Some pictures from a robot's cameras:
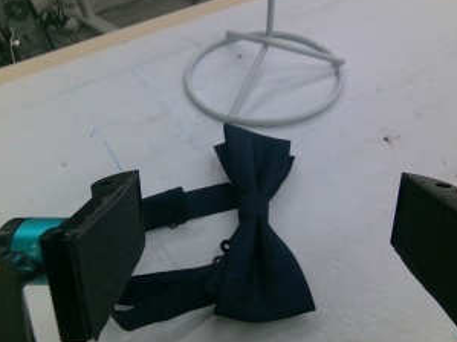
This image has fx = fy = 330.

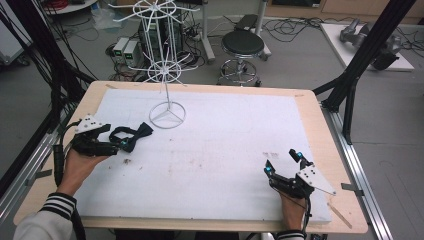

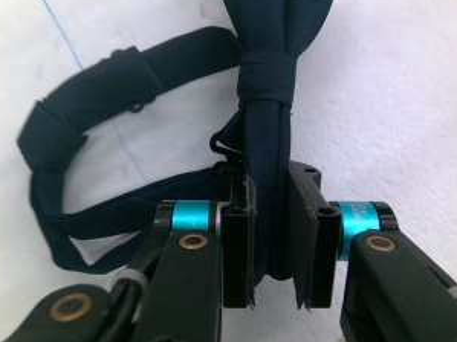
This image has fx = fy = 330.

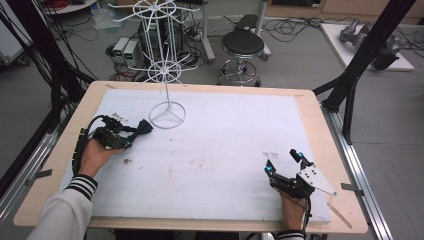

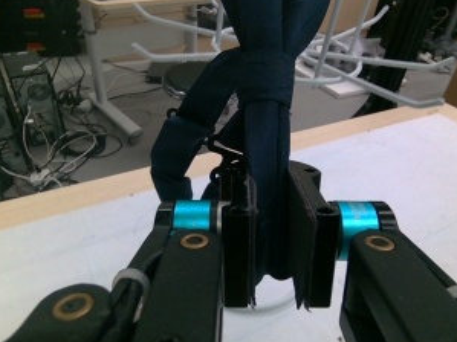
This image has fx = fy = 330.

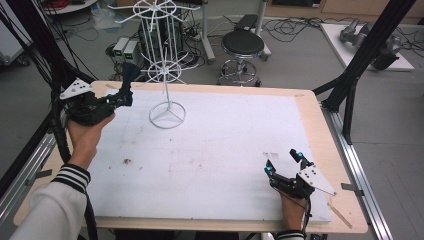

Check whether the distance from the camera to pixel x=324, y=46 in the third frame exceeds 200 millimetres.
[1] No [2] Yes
1
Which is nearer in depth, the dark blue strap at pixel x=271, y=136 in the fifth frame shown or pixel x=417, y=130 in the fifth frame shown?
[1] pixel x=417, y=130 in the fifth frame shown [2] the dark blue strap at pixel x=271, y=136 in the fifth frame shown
2
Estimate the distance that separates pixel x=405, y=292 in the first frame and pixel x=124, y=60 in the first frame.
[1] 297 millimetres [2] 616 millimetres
1
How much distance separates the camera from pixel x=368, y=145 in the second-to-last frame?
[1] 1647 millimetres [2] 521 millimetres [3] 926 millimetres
2
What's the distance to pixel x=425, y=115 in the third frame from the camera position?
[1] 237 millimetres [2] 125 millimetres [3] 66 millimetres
2
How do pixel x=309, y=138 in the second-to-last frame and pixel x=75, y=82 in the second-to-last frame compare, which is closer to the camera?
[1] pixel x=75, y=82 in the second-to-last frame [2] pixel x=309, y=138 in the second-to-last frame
2
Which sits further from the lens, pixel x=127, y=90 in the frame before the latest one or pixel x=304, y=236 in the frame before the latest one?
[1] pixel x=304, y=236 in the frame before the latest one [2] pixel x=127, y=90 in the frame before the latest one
2
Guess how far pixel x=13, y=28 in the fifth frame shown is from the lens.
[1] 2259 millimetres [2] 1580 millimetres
1
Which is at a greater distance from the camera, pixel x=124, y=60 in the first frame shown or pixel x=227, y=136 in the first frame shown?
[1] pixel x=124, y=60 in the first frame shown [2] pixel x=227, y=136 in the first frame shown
1
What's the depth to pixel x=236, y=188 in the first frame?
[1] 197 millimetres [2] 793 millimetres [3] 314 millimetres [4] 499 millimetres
1
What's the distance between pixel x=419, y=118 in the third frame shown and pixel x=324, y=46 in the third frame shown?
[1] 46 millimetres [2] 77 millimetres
1
